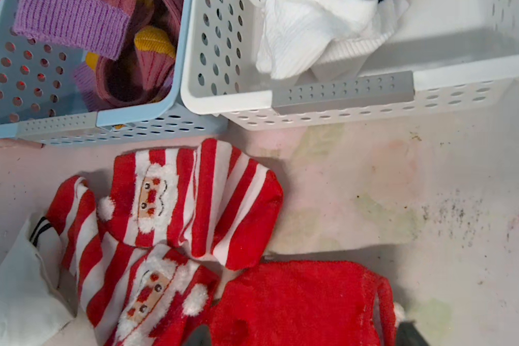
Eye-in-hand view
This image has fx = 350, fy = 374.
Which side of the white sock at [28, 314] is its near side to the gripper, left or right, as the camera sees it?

right

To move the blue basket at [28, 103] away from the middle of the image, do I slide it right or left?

left

